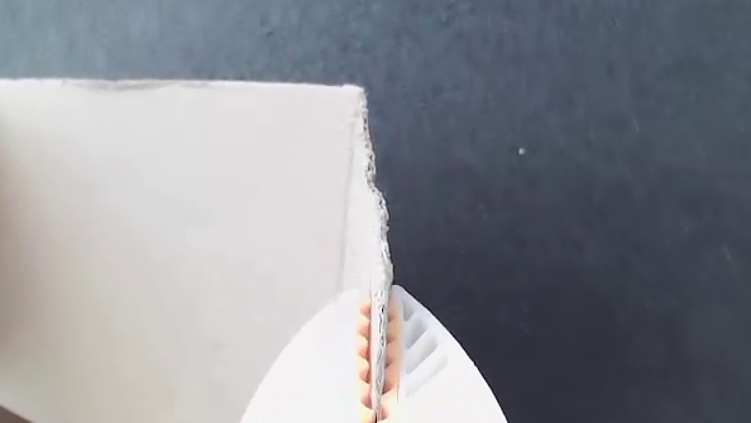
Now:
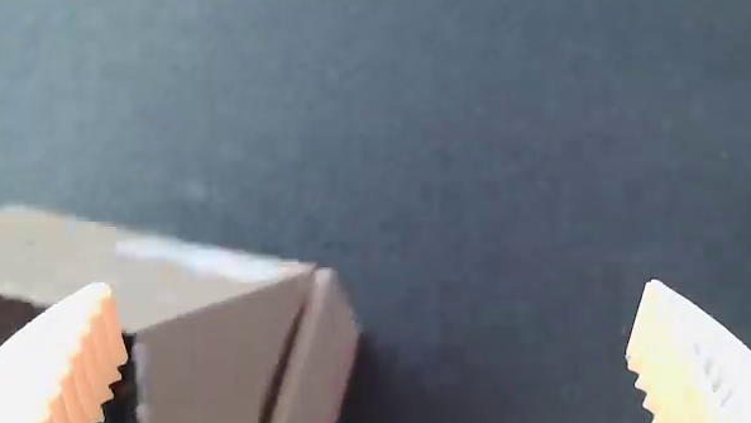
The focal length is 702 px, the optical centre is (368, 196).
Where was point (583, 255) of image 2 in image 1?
[720, 381]
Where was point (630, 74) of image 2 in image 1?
out of view
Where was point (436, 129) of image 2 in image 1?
[527, 185]
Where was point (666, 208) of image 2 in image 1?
out of view
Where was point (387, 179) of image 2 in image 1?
[458, 267]
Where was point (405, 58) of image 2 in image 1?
[474, 60]
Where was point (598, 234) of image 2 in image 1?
[742, 350]
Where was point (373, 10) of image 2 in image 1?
out of view
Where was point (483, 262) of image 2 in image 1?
[589, 394]
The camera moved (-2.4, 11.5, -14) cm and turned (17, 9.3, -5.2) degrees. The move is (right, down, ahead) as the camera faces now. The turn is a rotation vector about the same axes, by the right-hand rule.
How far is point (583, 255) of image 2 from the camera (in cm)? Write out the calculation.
Same point in image 1: (720, 381)
Lens distortion: too large to triangulate
Depth ≈ 35.0 cm
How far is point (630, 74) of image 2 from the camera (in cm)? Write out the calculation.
Same point in image 1: out of view, so can't triangulate
Depth ≈ 39.3 cm
